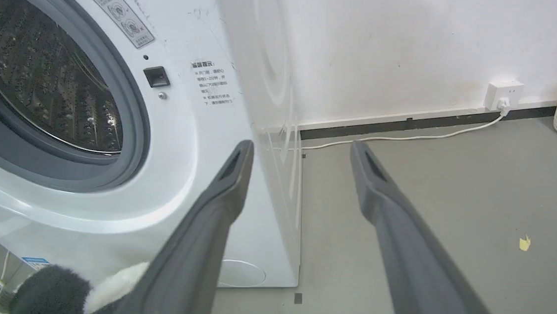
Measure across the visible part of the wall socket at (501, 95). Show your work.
True size ≈ 11.1 cm
Endpoints: (486, 95), (521, 95)
Apparent size = 521 - 486 = 35 px
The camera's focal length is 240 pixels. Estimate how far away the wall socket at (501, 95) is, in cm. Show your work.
Distance from the camera = focal length × true size / apparent size = 240 × 11.1 / 35 = 76.1 cm
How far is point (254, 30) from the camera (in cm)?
31.8
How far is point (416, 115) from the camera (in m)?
0.84
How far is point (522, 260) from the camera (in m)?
0.48
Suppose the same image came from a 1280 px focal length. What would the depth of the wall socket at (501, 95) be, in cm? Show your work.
Distance from the camera = focal length × true size / apparent size = 1280 × 11.1 / 35 = 405.9 cm
